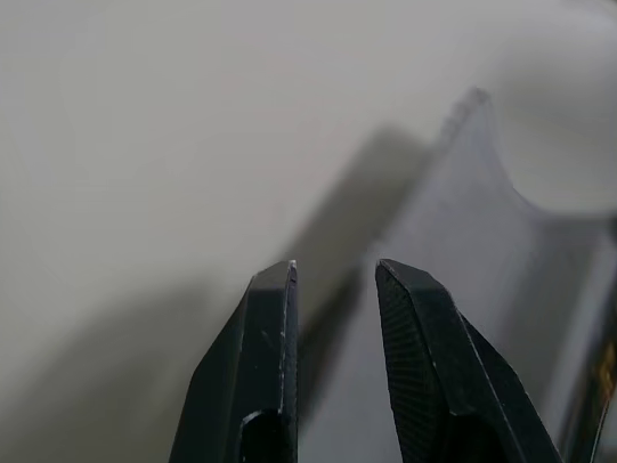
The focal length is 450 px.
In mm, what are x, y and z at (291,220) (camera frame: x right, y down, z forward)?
(-5, -3, 137)

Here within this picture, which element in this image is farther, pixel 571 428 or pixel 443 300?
pixel 571 428

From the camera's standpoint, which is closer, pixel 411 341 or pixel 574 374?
pixel 411 341

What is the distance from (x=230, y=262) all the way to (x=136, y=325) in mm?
30

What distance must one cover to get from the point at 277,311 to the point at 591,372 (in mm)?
109

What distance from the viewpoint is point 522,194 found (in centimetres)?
15.8

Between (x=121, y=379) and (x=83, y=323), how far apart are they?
1.7cm

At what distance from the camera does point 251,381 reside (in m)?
0.062

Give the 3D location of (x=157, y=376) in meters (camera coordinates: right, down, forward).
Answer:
(-0.037, 0.036, 0.109)

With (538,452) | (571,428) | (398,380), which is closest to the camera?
(538,452)

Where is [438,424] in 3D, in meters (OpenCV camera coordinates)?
(0.018, 0.026, 0.061)

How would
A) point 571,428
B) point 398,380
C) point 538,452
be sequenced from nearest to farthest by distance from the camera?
point 538,452, point 398,380, point 571,428

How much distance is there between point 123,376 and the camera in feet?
0.350

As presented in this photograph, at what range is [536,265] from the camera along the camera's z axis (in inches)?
5.66

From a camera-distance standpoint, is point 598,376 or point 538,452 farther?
point 598,376

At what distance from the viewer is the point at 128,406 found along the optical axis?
0.104 meters

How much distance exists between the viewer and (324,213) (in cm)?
14.0

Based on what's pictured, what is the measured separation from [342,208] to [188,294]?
0.054m

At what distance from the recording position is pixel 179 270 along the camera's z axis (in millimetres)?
123

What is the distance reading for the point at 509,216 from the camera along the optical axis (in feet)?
0.487

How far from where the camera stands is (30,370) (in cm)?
10.2

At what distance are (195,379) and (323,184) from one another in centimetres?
9.0
